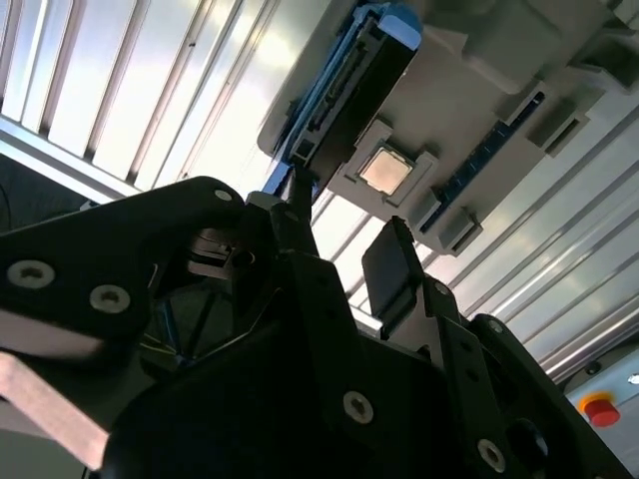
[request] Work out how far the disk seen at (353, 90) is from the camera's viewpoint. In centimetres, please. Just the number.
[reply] 16.3
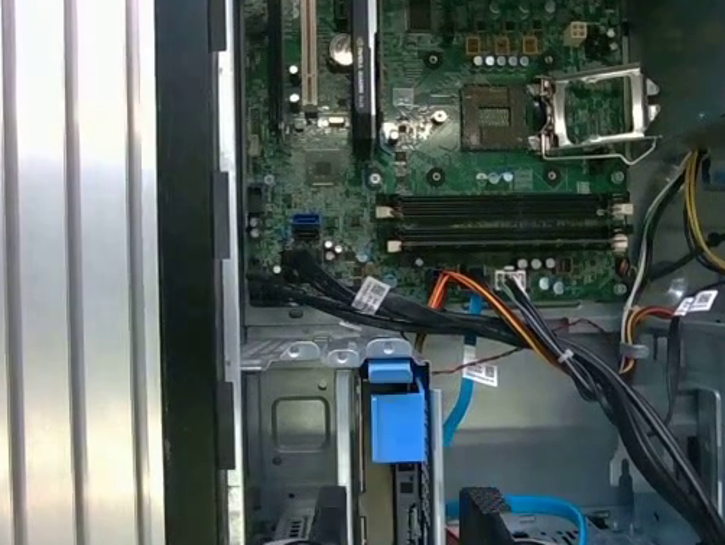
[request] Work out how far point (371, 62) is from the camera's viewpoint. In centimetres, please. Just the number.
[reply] 29.7
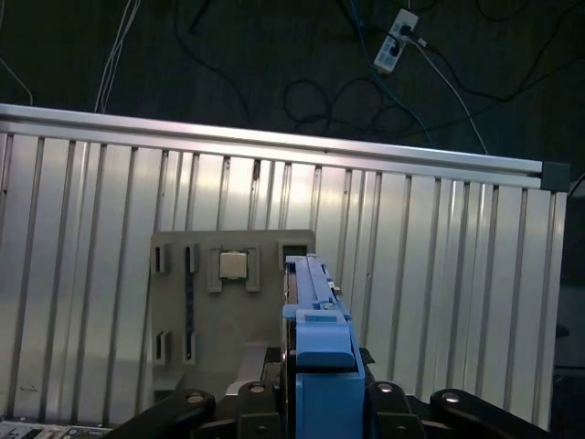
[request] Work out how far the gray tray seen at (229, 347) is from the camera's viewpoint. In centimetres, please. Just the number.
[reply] 45.6
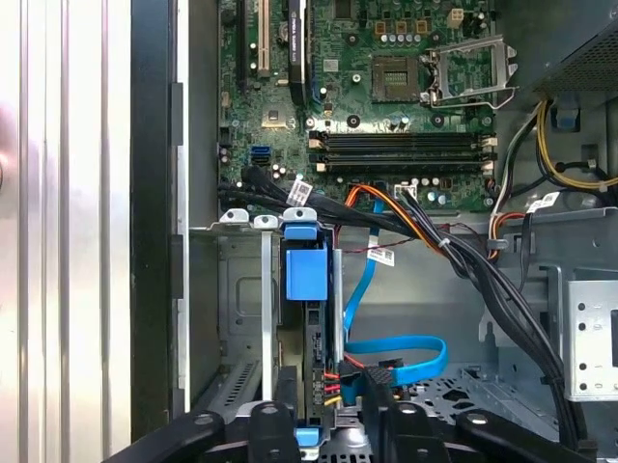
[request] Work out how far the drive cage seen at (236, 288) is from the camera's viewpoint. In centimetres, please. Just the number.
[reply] 35.5
